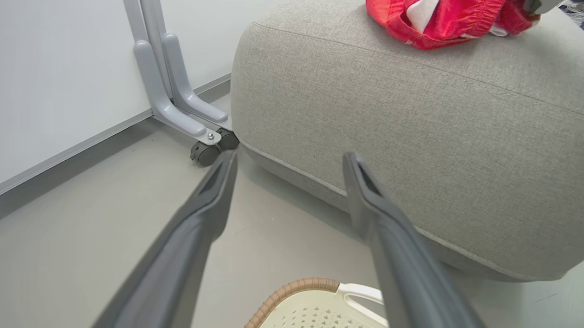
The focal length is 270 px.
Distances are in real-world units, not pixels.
how far the spot at (45, 14) from the spot at (341, 59)
Round it.
47 centimetres

How far are the spot at (185, 0) and the spot at (28, 0) from each other? Round it.
30 centimetres

Which has the lower depth value, the spot at (101, 112) or the spot at (341, 59)?
The spot at (341, 59)

What depth does the camera see the spot at (453, 299) at? Round it.
6 centimetres

Is the camera more than 80 centimetres away from the spot at (45, 14)? Yes or no?
No

State how much farther from the camera the spot at (185, 0) is than the spot at (28, 0). Round it.
22 centimetres

Give me the range from the camera to the spot at (88, 292). Round it.
39 centimetres

Distance of the spot at (453, 299) relative to the spot at (88, 292)? Round it.
51 centimetres

